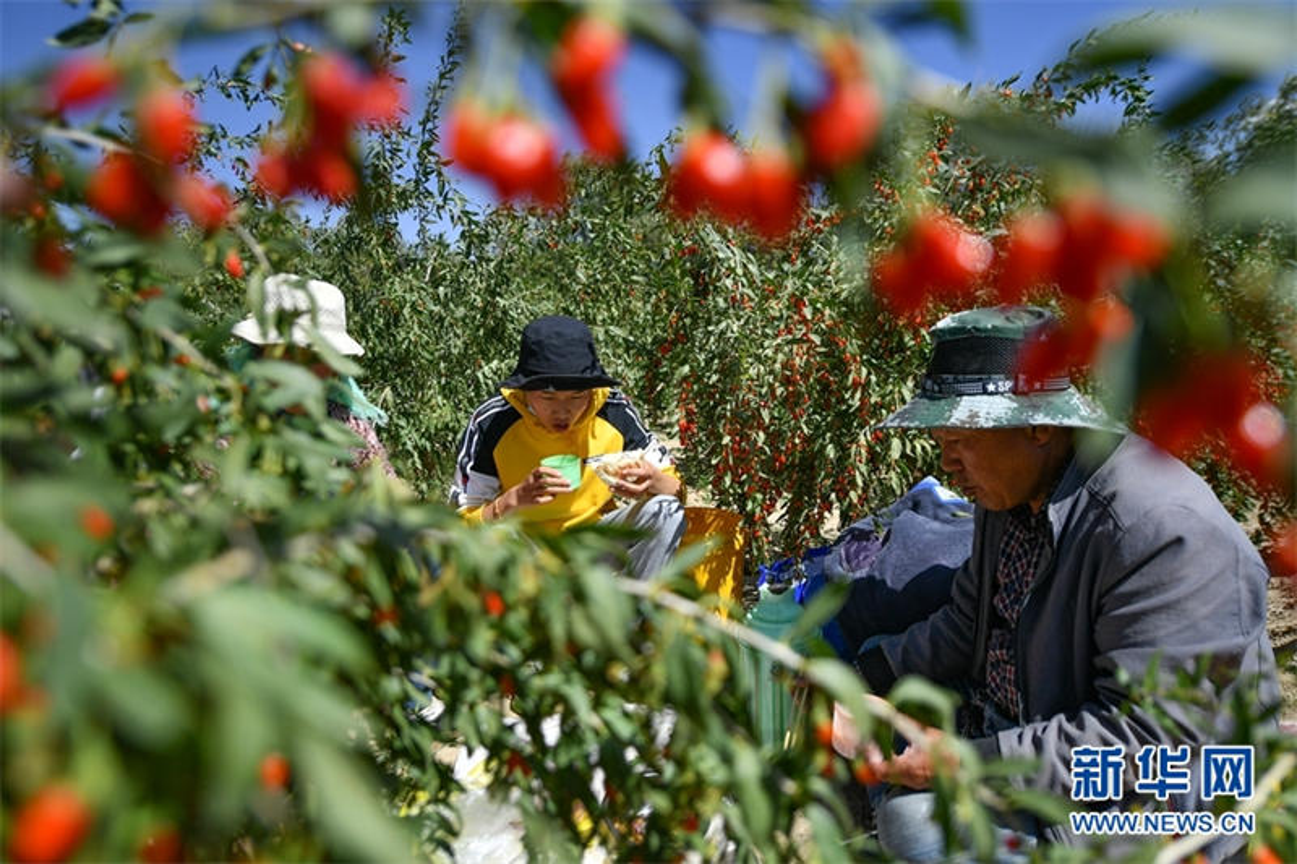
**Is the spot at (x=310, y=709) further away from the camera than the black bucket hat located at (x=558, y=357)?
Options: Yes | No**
No

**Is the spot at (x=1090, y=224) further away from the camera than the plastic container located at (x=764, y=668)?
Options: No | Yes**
No

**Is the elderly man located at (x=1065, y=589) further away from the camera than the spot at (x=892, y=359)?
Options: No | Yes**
No

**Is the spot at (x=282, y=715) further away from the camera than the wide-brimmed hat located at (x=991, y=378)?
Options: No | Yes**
No

